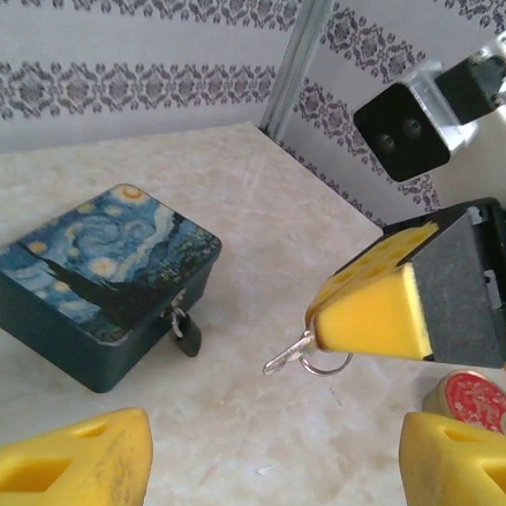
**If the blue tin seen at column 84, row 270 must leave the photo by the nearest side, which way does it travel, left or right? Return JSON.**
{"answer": "left"}

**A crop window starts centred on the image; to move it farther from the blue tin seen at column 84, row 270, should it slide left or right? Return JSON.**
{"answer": "right"}

